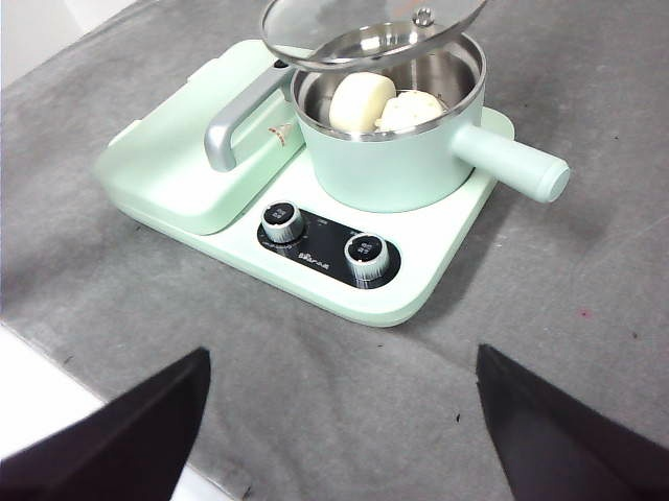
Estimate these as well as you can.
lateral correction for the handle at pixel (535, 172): right
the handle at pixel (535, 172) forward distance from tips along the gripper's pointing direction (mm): 205
